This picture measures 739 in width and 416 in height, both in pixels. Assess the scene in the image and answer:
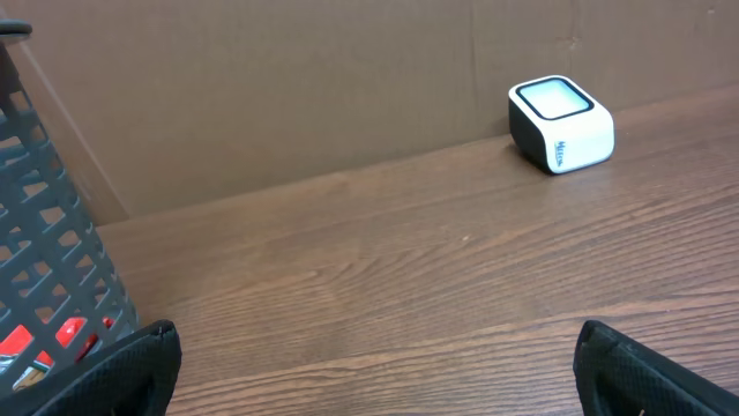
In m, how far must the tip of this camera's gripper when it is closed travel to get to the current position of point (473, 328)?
0.225

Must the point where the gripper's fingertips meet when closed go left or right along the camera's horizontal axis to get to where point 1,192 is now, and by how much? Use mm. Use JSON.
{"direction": "left", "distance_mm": 222}

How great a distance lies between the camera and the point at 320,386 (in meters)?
0.283

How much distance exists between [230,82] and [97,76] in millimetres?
194

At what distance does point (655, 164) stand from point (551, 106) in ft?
0.443

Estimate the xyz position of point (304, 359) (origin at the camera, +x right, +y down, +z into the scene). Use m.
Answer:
(-0.056, 0.124, 0.308)

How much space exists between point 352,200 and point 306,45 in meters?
0.232

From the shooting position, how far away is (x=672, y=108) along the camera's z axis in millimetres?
547

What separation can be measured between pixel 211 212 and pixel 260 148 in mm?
129

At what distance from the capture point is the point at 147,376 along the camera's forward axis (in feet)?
0.269

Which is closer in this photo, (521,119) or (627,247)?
(627,247)

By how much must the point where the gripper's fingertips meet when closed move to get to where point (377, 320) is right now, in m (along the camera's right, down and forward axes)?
(0.006, 0.063, 0.231)

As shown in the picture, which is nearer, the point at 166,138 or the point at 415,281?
the point at 415,281

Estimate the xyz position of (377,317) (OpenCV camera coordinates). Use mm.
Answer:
(5, 95, 330)

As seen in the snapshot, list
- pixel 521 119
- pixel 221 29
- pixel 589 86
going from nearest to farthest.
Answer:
pixel 521 119 → pixel 221 29 → pixel 589 86

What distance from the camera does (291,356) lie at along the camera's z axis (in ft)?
1.028

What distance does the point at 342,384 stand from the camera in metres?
0.279

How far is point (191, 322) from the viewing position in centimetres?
38.0

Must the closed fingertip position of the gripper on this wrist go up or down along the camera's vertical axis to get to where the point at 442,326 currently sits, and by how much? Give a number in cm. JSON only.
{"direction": "down", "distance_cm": 6.2}

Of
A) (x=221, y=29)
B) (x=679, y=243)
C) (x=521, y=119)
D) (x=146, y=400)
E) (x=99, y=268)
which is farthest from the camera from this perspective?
(x=221, y=29)

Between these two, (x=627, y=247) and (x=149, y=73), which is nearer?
(x=627, y=247)

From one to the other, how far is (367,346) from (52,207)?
0.252 meters

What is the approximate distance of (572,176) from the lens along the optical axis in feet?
1.483

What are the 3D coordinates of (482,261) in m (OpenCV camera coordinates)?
(0.106, 0.050, 0.360)

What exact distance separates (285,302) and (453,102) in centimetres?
39.3

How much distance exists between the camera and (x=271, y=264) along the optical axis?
0.439 metres

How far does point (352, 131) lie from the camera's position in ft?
1.968
